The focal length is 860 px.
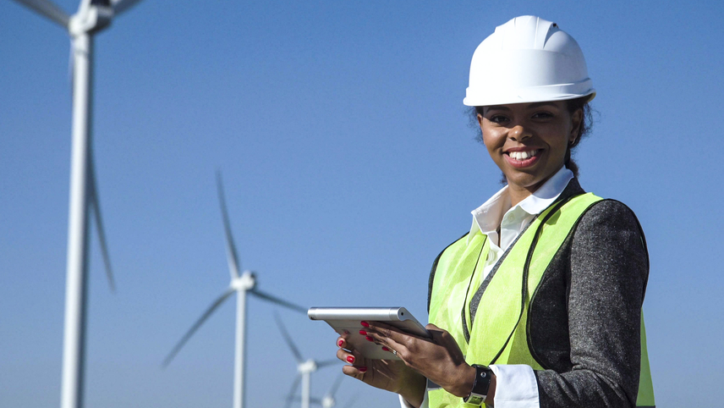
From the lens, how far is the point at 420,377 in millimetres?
4445

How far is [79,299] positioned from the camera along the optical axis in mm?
10067

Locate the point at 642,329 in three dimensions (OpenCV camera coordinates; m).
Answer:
(1.18, 0.53, 3.61)

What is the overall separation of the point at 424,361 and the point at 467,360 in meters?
0.41

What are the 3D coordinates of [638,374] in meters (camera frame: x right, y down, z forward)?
(1.11, 0.68, 3.45)

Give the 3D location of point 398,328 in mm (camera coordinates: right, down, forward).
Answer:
(154, 521, 3587)

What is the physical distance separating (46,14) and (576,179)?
9.28m

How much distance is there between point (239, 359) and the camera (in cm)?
3090

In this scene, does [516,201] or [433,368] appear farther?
[516,201]

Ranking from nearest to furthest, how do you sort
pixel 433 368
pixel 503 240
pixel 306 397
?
1. pixel 433 368
2. pixel 503 240
3. pixel 306 397

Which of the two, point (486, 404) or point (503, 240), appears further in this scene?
point (503, 240)

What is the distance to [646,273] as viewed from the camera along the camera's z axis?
3.66 metres

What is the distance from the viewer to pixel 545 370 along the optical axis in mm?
3461

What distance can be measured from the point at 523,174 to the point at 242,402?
29357 millimetres

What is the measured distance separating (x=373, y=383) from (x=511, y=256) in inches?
40.2

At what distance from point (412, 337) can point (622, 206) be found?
3.46ft

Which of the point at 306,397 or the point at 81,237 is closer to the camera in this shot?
the point at 81,237

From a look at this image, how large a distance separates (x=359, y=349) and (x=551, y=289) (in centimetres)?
103

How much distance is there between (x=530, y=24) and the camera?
4047 mm

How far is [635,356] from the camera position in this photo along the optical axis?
3.45 meters

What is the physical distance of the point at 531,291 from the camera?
3624 mm

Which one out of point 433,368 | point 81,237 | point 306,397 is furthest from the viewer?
point 306,397

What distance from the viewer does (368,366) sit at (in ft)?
14.0
